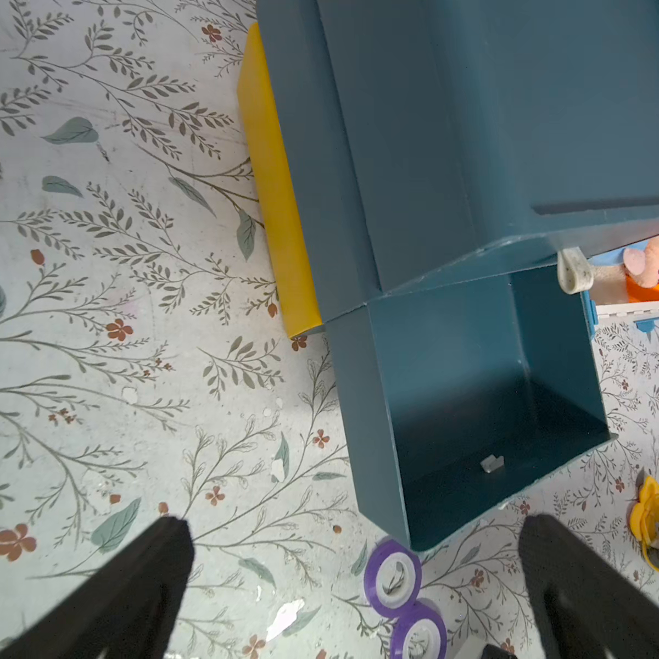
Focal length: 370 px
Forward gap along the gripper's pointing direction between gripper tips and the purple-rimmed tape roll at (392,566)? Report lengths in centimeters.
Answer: Roughly 13.2 centimeters.
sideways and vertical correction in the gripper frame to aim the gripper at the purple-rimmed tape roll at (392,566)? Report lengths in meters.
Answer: Right by 0.024 meters; down by 0.224 meters.
